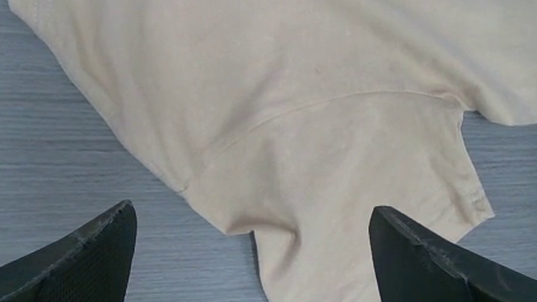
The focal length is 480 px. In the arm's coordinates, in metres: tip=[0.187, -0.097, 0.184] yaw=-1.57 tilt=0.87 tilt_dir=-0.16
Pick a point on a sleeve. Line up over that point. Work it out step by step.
Sleeve: pixel (303, 182)
Going straight down, the gripper lands at: (209, 179)
Offset right in the image ≈ 0.064 m
Offset up in the image ≈ -0.003 m
Image right, in the arm's axes = (cos(yaw), sin(yaw)) = (cos(-1.57), sin(-1.57)) = (0.001, -1.000)
Image up, in the arm's axes = (-sin(yaw), cos(yaw)) = (1.000, 0.001)
Move = offset right · image right + offset up · image up = 0.064 · (0.001, -1.000) + (-0.003) · (1.000, 0.001) = (-0.003, -0.064) m
Target = tip + move = (0.187, -0.097) + (-0.003, -0.064) = (0.184, -0.161) m
Distance to move = √((-0.003)² + (-0.064)²) = 0.064 m
Already lined up (within 0.02 m)? 0.064 ≥ 0.02, so no
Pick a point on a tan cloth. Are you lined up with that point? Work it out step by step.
Tan cloth: pixel (284, 33)
Going straight down, the gripper lands at: (209, 179)
Offset right in the image ≈ 0.049 m
Offset up in the image ≈ 0.098 m
Image right, in the arm's axes = (cos(yaw), sin(yaw)) = (cos(-1.57), sin(-1.57)) = (0.001, -1.000)
Image up, in the arm's axes = (-sin(yaw), cos(yaw)) = (1.000, 0.001)
Move = offset right · image right + offset up · image up = 0.049 · (0.001, -1.000) + 0.098 · (1.000, 0.001) = (0.098, -0.049) m
Target = tip + move = (0.187, -0.097) + (0.098, -0.049) = (0.285, -0.146) m
Distance to move = √(0.098² + (-0.049)²) = 0.110 m
Lined up (within 0.02 m)? 0.110 ≥ 0.02, so no
